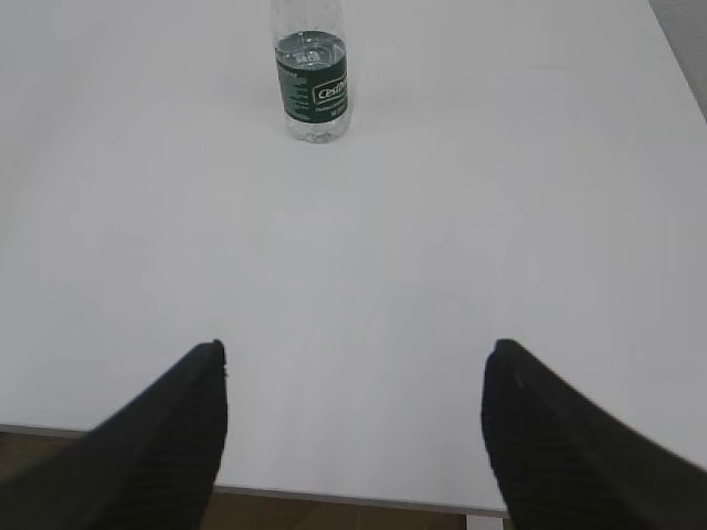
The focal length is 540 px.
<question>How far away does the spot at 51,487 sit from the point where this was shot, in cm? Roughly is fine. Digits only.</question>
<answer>7</answer>
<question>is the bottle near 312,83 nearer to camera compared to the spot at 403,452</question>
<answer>no</answer>
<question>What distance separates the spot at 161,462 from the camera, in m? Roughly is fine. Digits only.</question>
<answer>0.08</answer>
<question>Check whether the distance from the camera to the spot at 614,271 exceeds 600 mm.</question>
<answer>no</answer>
